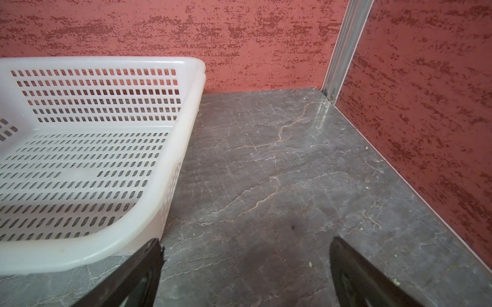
claw tip to the basket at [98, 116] distance	33.3 cm
